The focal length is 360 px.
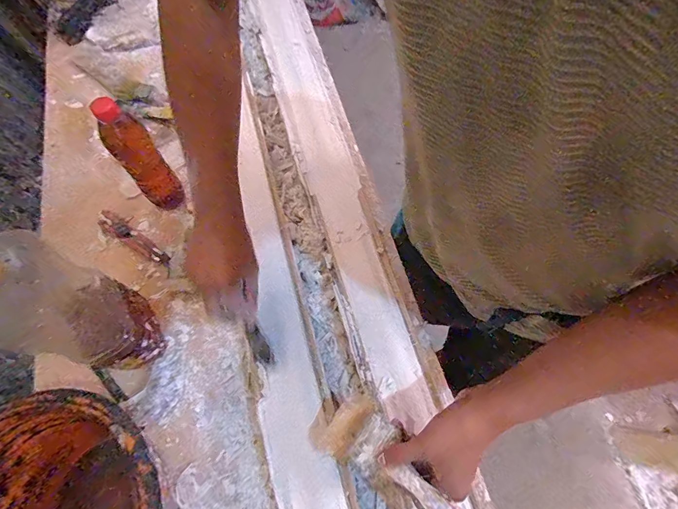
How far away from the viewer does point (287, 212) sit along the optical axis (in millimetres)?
651

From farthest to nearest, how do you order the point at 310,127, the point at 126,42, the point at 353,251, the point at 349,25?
the point at 349,25
the point at 126,42
the point at 310,127
the point at 353,251

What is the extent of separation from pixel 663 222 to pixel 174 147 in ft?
2.466

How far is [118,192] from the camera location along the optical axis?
2.264 feet

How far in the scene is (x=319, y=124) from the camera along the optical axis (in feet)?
2.275

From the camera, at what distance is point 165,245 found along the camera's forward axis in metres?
0.640

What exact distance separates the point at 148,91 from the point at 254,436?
69.4 centimetres

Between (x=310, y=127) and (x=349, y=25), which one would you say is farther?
(x=349, y=25)

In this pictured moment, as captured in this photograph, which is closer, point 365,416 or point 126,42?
point 365,416

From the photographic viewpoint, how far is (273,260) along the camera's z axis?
0.586m

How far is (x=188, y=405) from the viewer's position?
544 millimetres

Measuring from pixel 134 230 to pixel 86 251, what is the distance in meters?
0.083

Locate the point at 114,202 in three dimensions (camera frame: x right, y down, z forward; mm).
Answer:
(-419, -97, 679)

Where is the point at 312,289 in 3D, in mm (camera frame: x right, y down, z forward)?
(-43, 57, 591)

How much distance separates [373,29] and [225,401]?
2264 mm

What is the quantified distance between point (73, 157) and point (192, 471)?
626 millimetres

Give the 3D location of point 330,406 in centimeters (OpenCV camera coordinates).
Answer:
(-1.2, 20.8, 50.0)

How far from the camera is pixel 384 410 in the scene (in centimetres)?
48.2

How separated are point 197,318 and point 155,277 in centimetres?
11.3

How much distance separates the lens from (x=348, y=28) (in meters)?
2.126

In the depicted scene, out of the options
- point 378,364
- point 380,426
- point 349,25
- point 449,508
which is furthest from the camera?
point 349,25

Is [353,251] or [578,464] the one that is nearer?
[353,251]

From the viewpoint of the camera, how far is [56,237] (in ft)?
2.062
